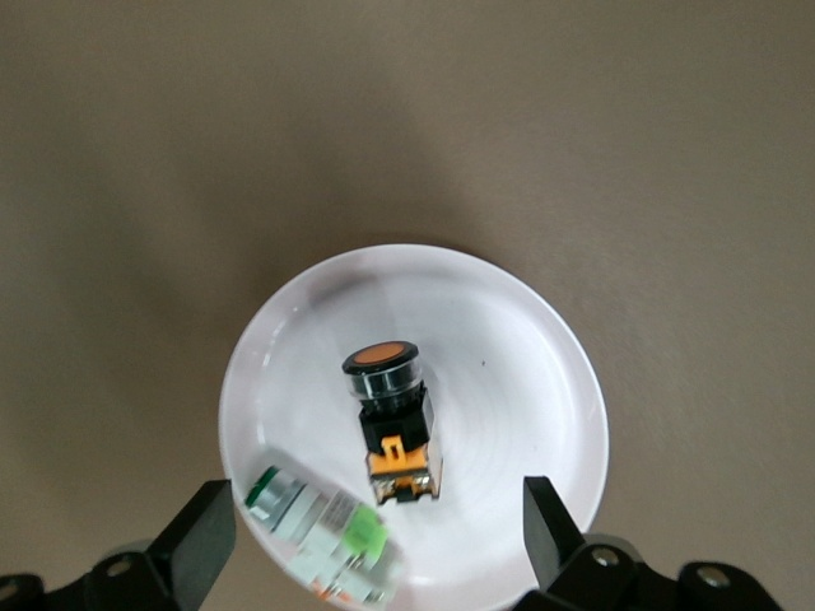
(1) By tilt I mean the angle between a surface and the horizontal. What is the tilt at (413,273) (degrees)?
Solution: 29°
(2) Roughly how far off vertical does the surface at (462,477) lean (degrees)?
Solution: 87°
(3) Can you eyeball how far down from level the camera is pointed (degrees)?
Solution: 80°
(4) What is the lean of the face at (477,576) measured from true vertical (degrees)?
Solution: 64°
